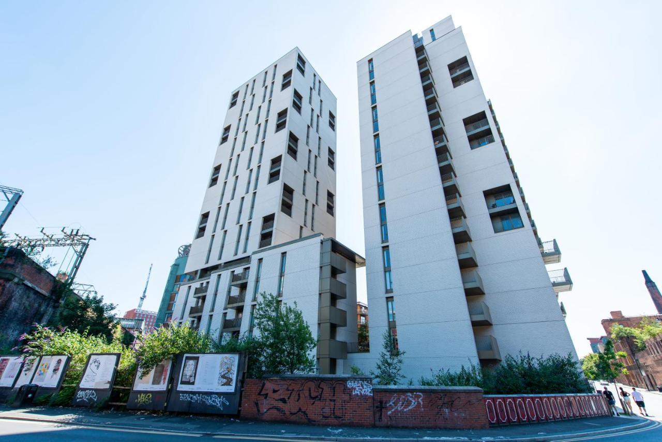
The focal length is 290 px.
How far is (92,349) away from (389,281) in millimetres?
21371

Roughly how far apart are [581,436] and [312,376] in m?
9.78

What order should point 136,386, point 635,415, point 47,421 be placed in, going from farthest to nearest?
point 635,415 → point 136,386 → point 47,421

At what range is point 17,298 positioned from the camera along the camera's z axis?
2781 centimetres

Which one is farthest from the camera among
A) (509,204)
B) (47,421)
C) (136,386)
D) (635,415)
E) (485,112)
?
(485,112)

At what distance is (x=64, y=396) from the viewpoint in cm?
1555

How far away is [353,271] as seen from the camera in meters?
31.6

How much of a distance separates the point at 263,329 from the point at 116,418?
6861 millimetres

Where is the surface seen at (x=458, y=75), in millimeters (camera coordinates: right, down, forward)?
(15369, -17551, 35344)

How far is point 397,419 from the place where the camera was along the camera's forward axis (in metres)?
11.2

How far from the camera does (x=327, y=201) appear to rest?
4666 cm

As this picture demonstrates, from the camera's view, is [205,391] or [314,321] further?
[314,321]

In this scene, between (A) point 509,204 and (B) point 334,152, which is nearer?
(A) point 509,204

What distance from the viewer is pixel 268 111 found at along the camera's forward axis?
1891 inches

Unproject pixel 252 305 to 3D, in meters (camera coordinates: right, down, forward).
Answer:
(-7.91, 8.43, 29.41)

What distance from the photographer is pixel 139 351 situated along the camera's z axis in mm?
14977

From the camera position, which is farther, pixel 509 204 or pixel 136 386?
pixel 509 204

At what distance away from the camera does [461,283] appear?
22.5 meters

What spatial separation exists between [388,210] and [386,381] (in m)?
15.3

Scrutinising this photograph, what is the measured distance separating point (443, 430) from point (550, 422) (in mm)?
6373

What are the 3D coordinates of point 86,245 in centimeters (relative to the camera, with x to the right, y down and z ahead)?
(-3004, 301, 3597)

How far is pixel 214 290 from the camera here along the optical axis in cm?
3403

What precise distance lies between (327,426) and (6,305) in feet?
108
